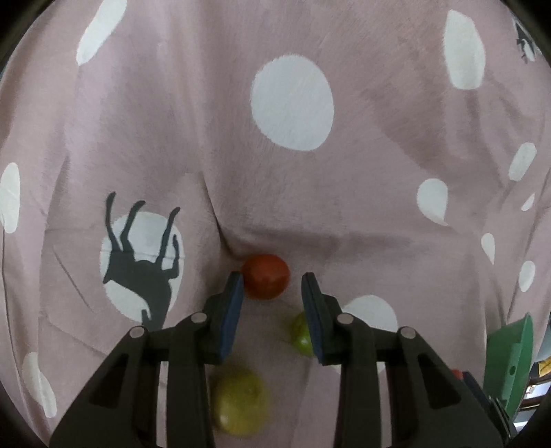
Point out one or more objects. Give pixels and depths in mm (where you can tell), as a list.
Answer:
- yellow-green fruit (239,401): 78 mm
- green fruit (301,336): 107 mm
- red tomato (266,276): 117 mm
- pink spotted cloth (344,193): 140 mm
- green bowl (510,362)

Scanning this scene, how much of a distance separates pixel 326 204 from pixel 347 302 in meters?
0.075

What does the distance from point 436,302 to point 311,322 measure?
6.32 inches

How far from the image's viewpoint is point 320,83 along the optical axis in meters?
0.123

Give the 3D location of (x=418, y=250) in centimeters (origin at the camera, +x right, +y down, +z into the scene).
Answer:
(12.6, 2.1, 15.5)

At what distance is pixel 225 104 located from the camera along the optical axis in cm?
9.7

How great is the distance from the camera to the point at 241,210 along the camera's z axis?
0.114m

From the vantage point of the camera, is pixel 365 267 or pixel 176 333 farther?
pixel 365 267

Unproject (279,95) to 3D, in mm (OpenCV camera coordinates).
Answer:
(2, -82, 116)

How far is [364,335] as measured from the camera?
0.065 m

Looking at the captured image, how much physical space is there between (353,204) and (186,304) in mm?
122

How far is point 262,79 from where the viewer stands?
0.352 feet

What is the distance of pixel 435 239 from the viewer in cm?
15.9

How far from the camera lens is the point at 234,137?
106 mm

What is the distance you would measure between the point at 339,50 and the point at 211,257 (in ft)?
0.526

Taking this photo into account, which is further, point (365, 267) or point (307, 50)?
point (365, 267)

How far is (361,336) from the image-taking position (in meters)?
0.065

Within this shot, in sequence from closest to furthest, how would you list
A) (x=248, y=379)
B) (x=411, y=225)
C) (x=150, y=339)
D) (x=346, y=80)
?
(x=150, y=339) < (x=248, y=379) < (x=346, y=80) < (x=411, y=225)
